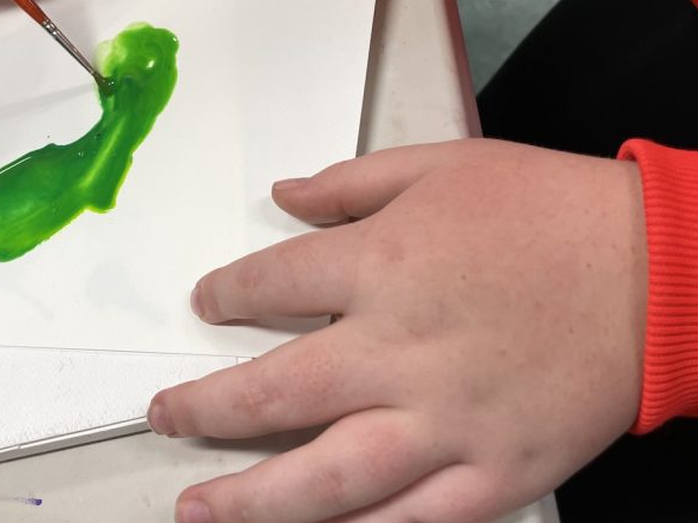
Work out how far pixel 684,265 is from the camera's viewpoint. Answer in centimetres.

29.1 cm.

I need the actual distance from the white paper at 7,90 to the red sweatshirt cuff at 689,281, not the on-screen one. Answer in centimetres.

25.2 cm.

Given the red sweatshirt cuff at 689,281 and the white paper at 7,90, return the one closer to the camera.

The red sweatshirt cuff.

